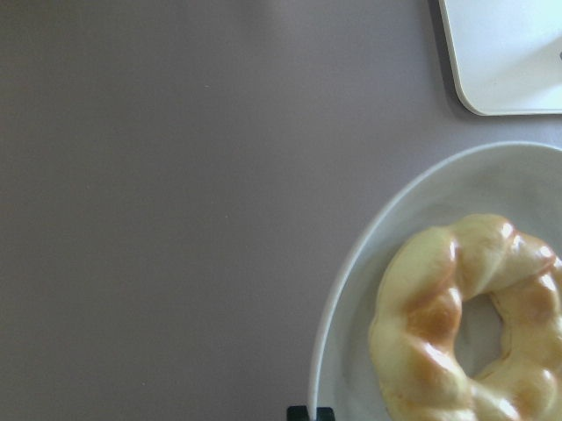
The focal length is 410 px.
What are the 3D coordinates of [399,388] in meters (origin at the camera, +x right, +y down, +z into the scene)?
(0.049, 0.074, 0.171)

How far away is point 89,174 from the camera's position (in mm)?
313

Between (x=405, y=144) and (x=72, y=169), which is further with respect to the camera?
(x=405, y=144)

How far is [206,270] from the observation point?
33.3cm

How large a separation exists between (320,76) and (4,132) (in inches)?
10.56

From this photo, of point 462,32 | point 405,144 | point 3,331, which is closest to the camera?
point 3,331

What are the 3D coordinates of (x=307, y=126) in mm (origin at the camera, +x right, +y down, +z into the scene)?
(25, -80, 381)

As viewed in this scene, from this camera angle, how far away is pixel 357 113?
0.400 m

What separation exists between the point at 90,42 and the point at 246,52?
0.422 ft

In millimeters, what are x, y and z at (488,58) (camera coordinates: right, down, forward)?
(237, -177, 467)

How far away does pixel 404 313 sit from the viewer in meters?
0.178

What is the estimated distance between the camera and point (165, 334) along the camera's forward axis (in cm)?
31.6

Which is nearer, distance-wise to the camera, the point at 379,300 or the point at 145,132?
the point at 379,300

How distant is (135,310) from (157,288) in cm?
2.2

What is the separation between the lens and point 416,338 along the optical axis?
173mm

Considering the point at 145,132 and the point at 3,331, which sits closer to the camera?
the point at 3,331

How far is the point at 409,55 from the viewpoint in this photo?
1.415 feet

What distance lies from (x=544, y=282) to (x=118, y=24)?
0.349 metres

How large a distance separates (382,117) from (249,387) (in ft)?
0.921

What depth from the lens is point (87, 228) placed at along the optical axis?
1.010 feet

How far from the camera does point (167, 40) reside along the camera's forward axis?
0.347 metres

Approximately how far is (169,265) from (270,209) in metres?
0.096

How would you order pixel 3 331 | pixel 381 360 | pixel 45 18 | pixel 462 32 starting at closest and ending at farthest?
pixel 381 360 < pixel 3 331 < pixel 45 18 < pixel 462 32
